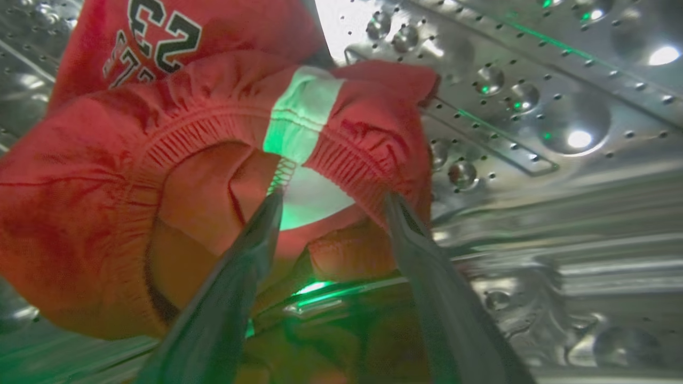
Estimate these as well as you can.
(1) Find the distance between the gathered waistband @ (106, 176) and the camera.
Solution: About 13.2 cm.
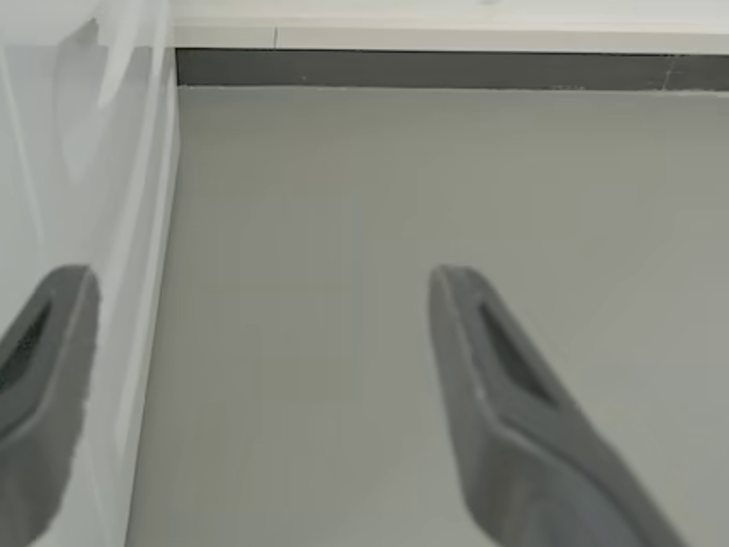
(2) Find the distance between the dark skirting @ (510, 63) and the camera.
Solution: About 85.4 cm.
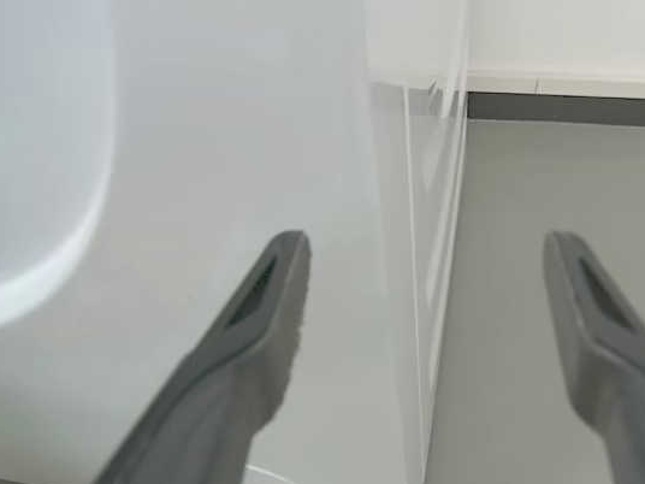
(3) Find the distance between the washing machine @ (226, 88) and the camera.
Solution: About 17.5 cm.
